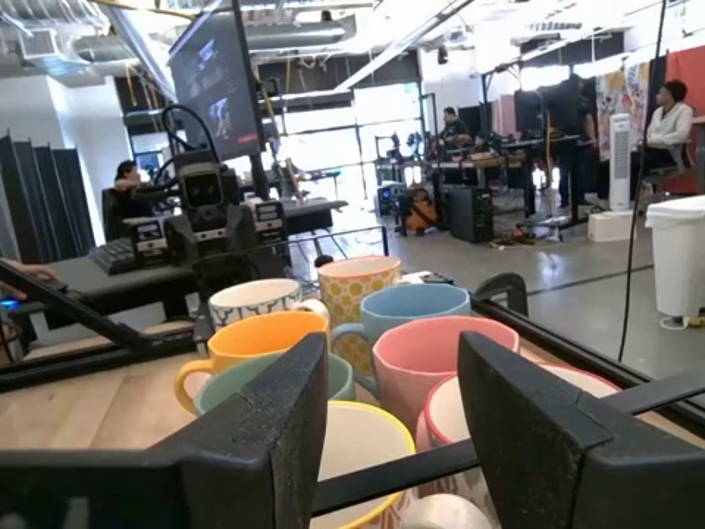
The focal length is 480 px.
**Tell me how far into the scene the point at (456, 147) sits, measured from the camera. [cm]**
515.4 centimetres, roughly.

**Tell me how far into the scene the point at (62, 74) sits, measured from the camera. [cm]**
458.9 centimetres, roughly.

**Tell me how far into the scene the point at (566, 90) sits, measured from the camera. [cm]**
470.9 centimetres, roughly.

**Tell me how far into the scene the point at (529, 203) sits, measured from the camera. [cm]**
517.9 centimetres, roughly.

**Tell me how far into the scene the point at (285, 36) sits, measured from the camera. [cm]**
491.4 centimetres, roughly.

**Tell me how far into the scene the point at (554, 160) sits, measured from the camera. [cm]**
505.5 centimetres, roughly.

